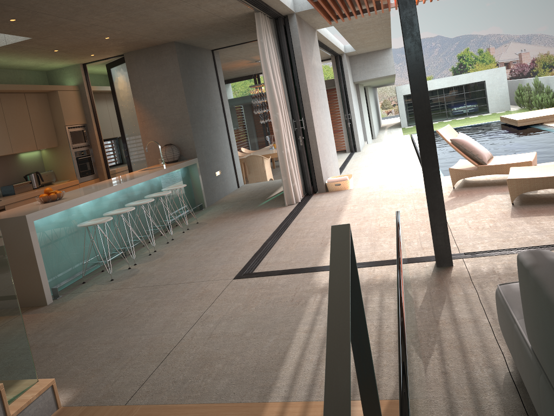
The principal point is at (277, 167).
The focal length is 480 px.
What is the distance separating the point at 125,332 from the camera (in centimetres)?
363

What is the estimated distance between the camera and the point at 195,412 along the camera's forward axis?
2441 mm

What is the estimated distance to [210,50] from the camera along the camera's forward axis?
32.4 ft

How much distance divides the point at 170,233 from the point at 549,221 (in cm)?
479

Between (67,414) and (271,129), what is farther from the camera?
(271,129)

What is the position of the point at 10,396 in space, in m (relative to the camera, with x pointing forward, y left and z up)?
(2.52, 1.41, -1.21)

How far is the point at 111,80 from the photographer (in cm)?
927

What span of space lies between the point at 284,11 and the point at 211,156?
10.1ft

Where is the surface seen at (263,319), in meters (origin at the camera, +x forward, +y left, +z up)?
(3.41, 0.09, -1.08)

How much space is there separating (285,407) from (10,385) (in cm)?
146

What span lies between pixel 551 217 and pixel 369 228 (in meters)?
1.78

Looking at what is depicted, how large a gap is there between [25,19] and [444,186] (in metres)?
5.73

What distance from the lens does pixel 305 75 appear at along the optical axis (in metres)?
7.81

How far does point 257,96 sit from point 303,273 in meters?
9.75

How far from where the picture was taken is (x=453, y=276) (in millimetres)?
3556

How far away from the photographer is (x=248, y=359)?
2.88m

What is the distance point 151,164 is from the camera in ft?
28.6

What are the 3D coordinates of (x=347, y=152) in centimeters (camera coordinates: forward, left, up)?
(1608, -238, 52)

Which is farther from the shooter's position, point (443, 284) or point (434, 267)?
point (434, 267)

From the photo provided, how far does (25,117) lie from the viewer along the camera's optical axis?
25.4 ft

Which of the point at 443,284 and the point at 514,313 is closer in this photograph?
the point at 514,313

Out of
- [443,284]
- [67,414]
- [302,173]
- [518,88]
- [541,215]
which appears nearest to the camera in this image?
[67,414]

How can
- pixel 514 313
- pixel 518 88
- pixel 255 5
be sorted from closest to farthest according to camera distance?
1. pixel 514 313
2. pixel 255 5
3. pixel 518 88
